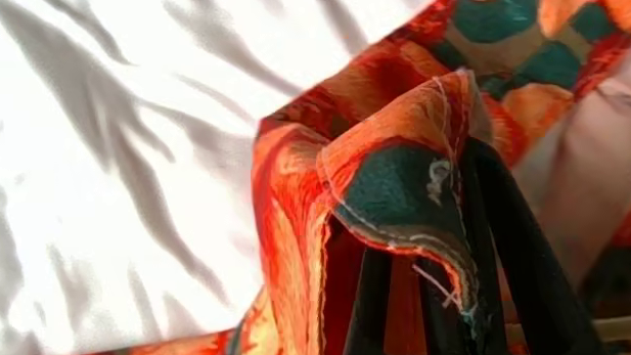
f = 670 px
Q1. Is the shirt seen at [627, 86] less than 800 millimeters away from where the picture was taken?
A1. Yep.

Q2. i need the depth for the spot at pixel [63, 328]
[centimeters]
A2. About 29.8 centimeters.

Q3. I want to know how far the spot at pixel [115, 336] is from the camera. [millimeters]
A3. About 294 millimeters.

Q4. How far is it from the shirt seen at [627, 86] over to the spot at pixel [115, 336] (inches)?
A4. About 10.4 inches.

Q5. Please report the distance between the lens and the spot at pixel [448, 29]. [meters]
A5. About 0.334 meters.

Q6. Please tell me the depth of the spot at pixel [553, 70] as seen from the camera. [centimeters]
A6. About 32.0 centimeters.

